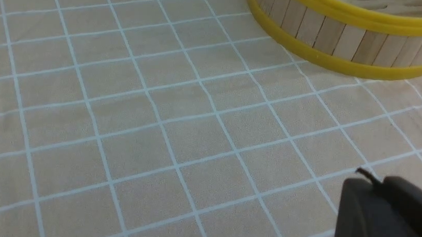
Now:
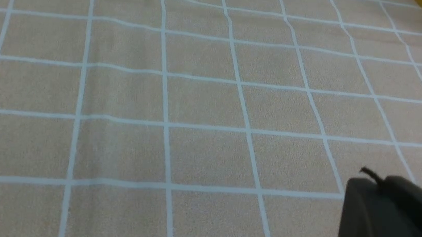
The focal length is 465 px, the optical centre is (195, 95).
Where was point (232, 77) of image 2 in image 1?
[104, 178]
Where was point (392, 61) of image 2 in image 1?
[248, 107]
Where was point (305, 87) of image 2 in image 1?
[173, 164]
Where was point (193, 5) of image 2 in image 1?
[55, 109]
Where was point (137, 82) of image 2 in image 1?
[11, 220]
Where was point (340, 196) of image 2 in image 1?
out of view
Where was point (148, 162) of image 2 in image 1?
out of view
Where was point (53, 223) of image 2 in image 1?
out of view
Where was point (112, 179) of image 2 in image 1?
out of view
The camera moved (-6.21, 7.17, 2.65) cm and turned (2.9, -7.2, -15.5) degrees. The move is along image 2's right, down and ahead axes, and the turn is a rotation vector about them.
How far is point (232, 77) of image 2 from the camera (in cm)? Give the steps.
Match in image 1: (104, 178)
Lens distortion: small
Without the rotation = (104, 178) rotated by (-2.9, 7.2, 15.5) degrees = (141, 181)
Parallax in y = 181 - 77 = 104 px
Pixels from centre = 181 - 95 = 86 px
Depth = (focal length * move down - pixels from centre * move ahead) / parallax = (465 * 7.17 - 86 * 2.65) / 104 = (3334.05 - 227.9) / 104 = 3106.15 / 104 = 29.9 cm
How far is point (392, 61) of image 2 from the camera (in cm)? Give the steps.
Match in image 1: (248, 107)
Lens distortion: small
Without the rotation = (248, 107) rotated by (-2.9, 7.2, 15.5) degrees = (299, 153)
Parallax in x = 299 - 392 = -93 px
Pixels from centre = 299 - 195 = 104 px
Depth = (focal length * move right - pixels from centre * move ahead) / parallax = (465 * (-6.21) - 104 * 2.65) / (-93) = (-2887.65 - 275.6) / (-93) = -3163.25 / (-93) = 34.0 cm
